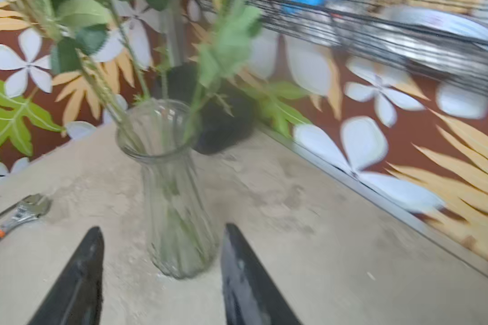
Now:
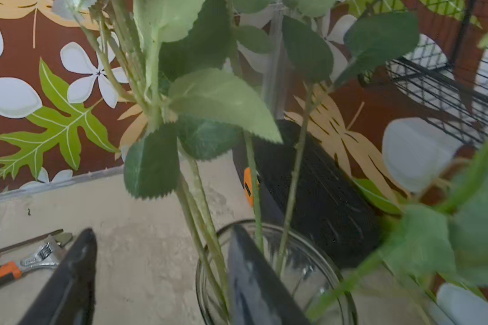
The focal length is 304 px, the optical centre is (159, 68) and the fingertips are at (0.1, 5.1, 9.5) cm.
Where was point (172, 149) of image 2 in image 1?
[70, 50]
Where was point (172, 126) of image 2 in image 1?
[72, 40]
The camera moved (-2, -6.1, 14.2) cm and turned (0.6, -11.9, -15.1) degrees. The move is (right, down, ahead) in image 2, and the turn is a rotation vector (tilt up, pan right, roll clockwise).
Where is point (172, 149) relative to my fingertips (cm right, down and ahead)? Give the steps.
Match in image 1: (70, 50)
Lens distortion: small
With the camera's turn undone = (70, 50) rotated by (-0.6, 11.9, 15.1) degrees = (142, 40)
Shift in y = 40 - 149 = -109 px
Pixels from centre = 40 - 68 = -28 px
Depth = (focal length * move down - pixels from centre * move ahead) / shift = (304 * (-6.1) - (-28) * 14.2) / (-109) = (-1854.4 - (-397.6)) / (-109) = -1456.8 / (-109) = 13.4 cm
Right of the camera: about 0.5 cm
Down from the camera: about 3.3 cm
Offset = (right, down, depth) - fingertips = (0.5, 3.3, 13.4) - (0.1, 5.1, 9.5) = (0.4, -1.8, 3.9) cm
Between the fingers? no
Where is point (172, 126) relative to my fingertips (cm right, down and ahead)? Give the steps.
Match in image 1: (72, 40)
Lens distortion: small
With the camera's turn undone = (72, 40) rotated by (-0.6, 11.9, 15.1) degrees = (146, 31)
Shift in y = 31 - 126 = -95 px
Pixels from centre = 31 - 68 = -37 px
Depth = (focal length * move down - pixels from centre * move ahead) / shift = (304 * (-6.1) - (-37) * 14.2) / (-95) = (-1854.4 - (-525.4)) / (-95) = -1329 / (-95) = 14.0 cm
Right of the camera: about 0.6 cm
Down from the camera: about 2.5 cm
Offset = (right, down, depth) - fingertips = (0.6, 2.5, 14.0) - (0.1, 5.1, 9.5) = (0.5, -2.6, 4.5) cm
Between the fingers? no
